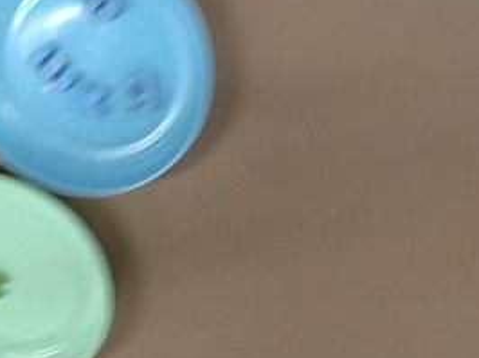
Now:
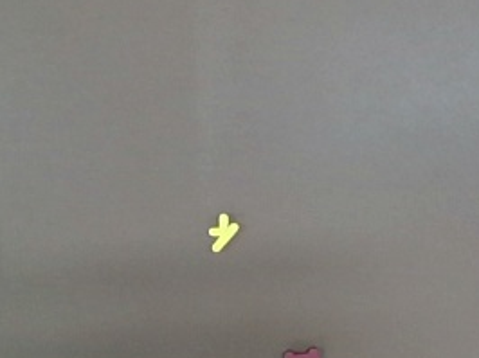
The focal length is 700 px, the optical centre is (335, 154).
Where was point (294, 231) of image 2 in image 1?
out of view
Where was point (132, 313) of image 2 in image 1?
[462, 60]
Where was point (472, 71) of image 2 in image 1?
out of view
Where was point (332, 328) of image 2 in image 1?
out of view
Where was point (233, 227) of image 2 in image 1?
out of view
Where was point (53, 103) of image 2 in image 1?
out of view
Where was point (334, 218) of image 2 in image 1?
out of view
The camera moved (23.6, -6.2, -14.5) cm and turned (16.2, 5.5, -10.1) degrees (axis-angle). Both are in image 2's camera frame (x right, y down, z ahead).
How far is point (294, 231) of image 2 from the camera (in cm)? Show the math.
Same point in image 1: out of view, so can't triangulate
Depth by eye ~ 66.3 cm
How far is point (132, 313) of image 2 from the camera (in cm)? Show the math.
Same point in image 1: (462, 60)
Lens distortion: small
Corrected for the turn = (462, 60) rotated by (-16.2, -5.5, 10.1) degrees = (391, 276)
Disparity in x = 391 - 132 = 259 px
Pixels from centre = 391 - 335 = 56 px
Depth = (focal length * move right - pixels from centre * move ahead) / disparity = (700 * 23.6 - 56 * (-14.5)) / 259 = (16520 - (-812)) / 259 = 17332 / 259 = 66.9 cm
